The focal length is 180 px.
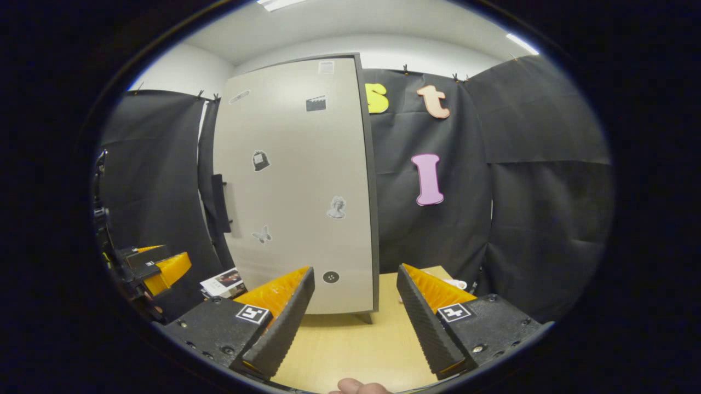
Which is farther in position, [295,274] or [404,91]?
[404,91]

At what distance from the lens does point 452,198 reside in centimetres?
89.9

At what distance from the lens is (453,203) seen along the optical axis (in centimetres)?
90.0

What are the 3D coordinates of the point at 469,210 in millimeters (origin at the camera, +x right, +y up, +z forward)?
(710, -65, 883)

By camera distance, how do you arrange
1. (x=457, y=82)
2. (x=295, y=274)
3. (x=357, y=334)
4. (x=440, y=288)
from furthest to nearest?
1. (x=457, y=82)
2. (x=357, y=334)
3. (x=295, y=274)
4. (x=440, y=288)

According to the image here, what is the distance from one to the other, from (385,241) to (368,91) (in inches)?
41.49

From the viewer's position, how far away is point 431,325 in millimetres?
61

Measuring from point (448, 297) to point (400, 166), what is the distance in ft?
3.031

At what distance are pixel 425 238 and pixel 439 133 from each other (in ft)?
2.343

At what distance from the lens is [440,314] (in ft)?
0.209

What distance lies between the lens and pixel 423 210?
36.48 inches

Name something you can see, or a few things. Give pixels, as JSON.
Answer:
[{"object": "cabinet", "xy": [296, 186]}, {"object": "booklet", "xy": [224, 282]}]

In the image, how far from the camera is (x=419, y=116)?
0.902 meters

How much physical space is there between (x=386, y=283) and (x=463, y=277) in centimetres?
65.6

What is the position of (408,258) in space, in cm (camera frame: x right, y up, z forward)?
(34.0, -38.4, 95.5)

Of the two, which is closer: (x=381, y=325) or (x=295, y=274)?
(x=295, y=274)

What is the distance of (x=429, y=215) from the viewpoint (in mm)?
924

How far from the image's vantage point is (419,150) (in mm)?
916
